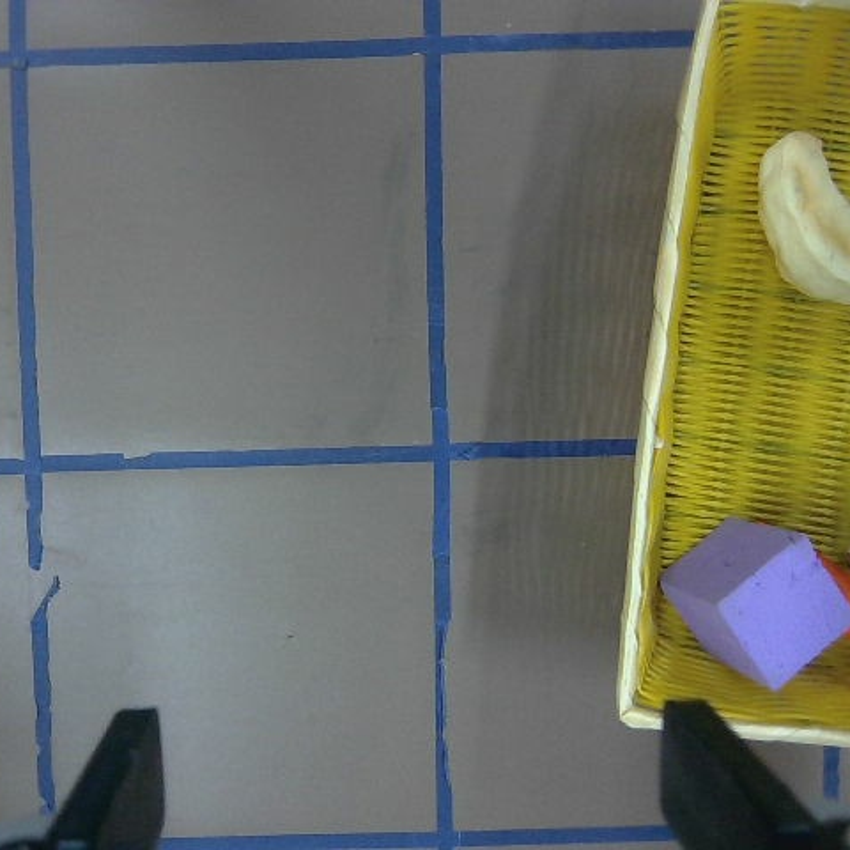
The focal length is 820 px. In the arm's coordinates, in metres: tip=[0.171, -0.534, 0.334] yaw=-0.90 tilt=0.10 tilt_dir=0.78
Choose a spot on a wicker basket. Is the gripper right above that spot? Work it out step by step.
Wicker basket: pixel (776, 388)
Spot straight below the gripper: (375, 525)
Error right in the image ≈ 0.238 m
Error up in the image ≈ 0.078 m
Image right, in the arm's axes = (cos(yaw), sin(yaw)) = (cos(-0.90), sin(-0.90)) = (0.622, -0.783)
Image up, in the arm's axes = (-sin(yaw), cos(yaw)) = (0.783, 0.622)
Move = error right × image right + error up × image up = 0.238 × (0.622, -0.783) + 0.078 × (0.783, 0.622) = (0.209, -0.138) m
Target = tip + move = (0.171, -0.534) + (0.209, -0.138) = (0.380, -0.672) m
Length of the move = √(0.209² + (-0.138)²) = 0.250 m
Lined up (within 0.02 m)? 0.250 ≥ 0.02, so no
